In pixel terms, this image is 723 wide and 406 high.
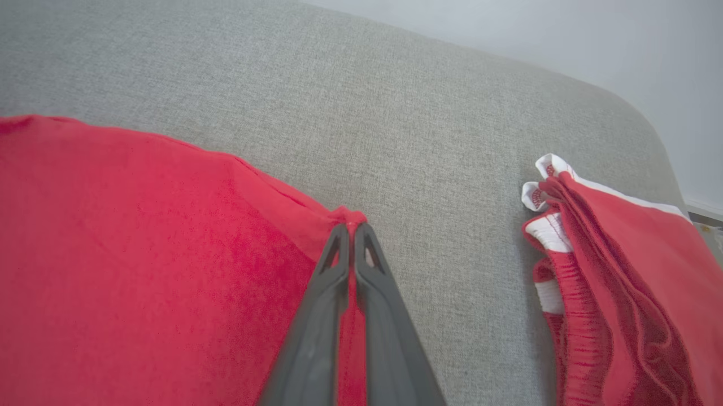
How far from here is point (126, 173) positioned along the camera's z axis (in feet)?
0.474

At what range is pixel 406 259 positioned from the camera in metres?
0.154

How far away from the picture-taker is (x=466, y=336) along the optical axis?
0.478ft

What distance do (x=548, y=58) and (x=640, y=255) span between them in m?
0.370

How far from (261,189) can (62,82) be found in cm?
14.5

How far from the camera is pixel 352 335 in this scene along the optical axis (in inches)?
5.19

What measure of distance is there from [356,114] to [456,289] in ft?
0.424

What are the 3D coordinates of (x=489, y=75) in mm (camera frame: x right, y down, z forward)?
(114, -129, 238)

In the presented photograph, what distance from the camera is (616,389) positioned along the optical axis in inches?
4.21

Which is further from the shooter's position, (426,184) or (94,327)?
(426,184)

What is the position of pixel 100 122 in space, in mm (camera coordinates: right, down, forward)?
(-147, -57, 151)

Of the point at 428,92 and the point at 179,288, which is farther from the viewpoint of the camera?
the point at 428,92

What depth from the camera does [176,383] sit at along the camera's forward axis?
4.65 inches

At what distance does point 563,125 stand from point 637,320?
18.5 centimetres

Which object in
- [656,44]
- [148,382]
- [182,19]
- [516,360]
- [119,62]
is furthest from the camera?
[656,44]

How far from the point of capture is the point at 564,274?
0.135 meters

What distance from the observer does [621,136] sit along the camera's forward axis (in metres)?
0.248
